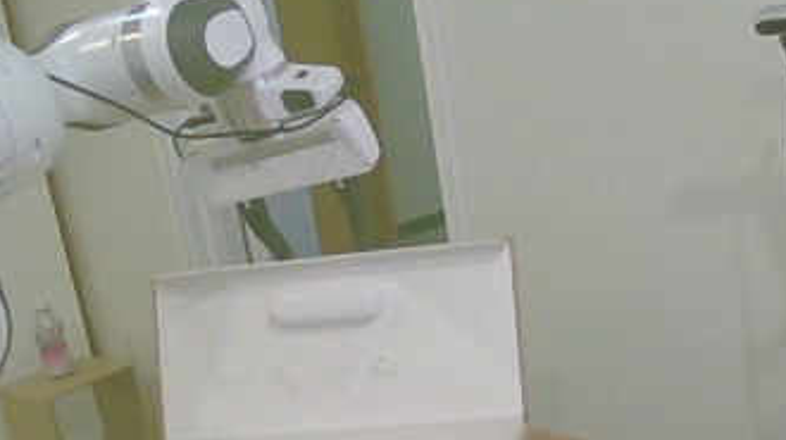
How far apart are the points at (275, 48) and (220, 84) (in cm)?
11.1
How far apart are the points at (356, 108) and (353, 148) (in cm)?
4.0
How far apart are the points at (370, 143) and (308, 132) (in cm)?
6.2
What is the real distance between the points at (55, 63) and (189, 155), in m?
0.179
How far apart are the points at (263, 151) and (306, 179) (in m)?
0.051
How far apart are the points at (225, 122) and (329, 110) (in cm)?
10.4
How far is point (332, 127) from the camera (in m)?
0.925
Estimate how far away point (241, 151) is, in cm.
95.5
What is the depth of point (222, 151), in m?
0.955
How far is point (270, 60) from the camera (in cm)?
89.8
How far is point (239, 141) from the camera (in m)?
0.947
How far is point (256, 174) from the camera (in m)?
0.965
